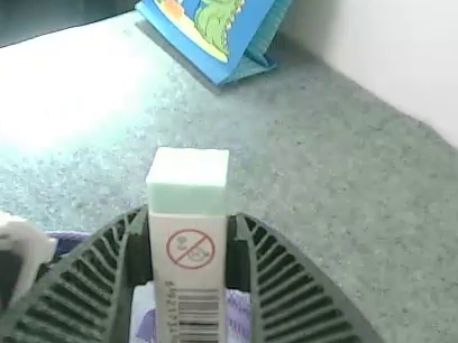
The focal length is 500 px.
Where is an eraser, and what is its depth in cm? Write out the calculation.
Position in the image: (190, 290)
Edges: (152, 272), (224, 272)
Size in pixels = 224 − 152 = 72 px
True size ≈ 1.7 cm
Depth = focal length × true size ÷ size in pixels = 500 × 1.7 ÷ 72 = 11.8 cm
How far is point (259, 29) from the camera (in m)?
0.535
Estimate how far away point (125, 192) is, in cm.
43.3
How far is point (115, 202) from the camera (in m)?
0.426
